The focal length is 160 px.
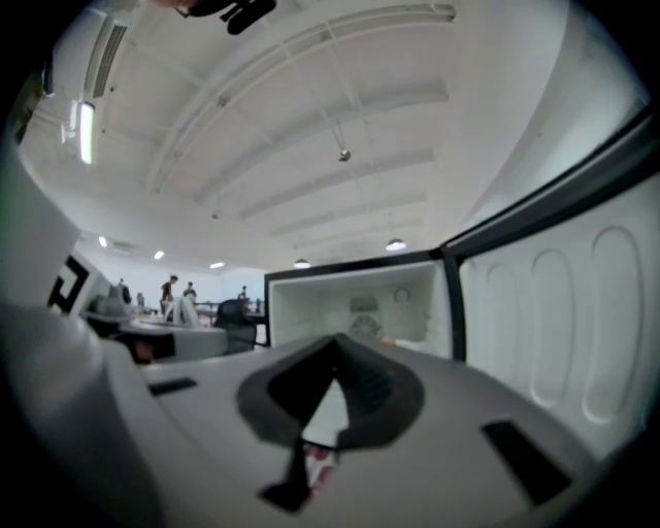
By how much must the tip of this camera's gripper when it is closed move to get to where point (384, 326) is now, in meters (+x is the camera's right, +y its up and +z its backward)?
(0.160, -0.144, -0.325)

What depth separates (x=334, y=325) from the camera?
1.596ft

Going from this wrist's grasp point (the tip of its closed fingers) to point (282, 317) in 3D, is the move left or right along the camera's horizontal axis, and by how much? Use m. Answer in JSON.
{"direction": "left", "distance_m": 0.121}

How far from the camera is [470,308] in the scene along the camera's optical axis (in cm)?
15.1

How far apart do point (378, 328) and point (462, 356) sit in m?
0.291

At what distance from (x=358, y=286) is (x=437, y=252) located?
24.2cm

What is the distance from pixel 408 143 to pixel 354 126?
1.121m

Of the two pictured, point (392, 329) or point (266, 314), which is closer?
point (266, 314)

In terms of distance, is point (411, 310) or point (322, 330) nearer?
point (411, 310)

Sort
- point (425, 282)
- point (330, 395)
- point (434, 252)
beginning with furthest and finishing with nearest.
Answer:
1. point (330, 395)
2. point (425, 282)
3. point (434, 252)

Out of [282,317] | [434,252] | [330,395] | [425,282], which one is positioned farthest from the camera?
[330,395]

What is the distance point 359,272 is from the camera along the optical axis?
0.937 ft

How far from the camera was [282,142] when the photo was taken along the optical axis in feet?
7.388

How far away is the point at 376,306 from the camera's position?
0.452 m

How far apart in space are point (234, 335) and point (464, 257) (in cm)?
120.5

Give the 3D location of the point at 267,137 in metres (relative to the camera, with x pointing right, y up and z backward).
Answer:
(-1.124, 2.113, -2.131)

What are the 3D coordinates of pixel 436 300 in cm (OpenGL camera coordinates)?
(19.5, -7.5, -25.6)

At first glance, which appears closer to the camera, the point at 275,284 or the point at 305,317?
the point at 275,284

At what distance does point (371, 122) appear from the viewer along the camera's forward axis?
1.978 metres

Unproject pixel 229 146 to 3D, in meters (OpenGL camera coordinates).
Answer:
(-1.923, 2.113, -2.172)

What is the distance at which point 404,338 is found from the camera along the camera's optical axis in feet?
1.323

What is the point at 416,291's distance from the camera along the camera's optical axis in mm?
411

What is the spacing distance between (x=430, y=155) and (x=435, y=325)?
3659 mm

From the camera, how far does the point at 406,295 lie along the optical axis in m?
0.425

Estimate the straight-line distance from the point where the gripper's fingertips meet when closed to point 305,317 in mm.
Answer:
382

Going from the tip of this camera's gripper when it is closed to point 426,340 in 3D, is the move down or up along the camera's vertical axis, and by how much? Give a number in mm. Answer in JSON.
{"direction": "down", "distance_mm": 158}

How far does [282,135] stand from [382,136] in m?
1.744
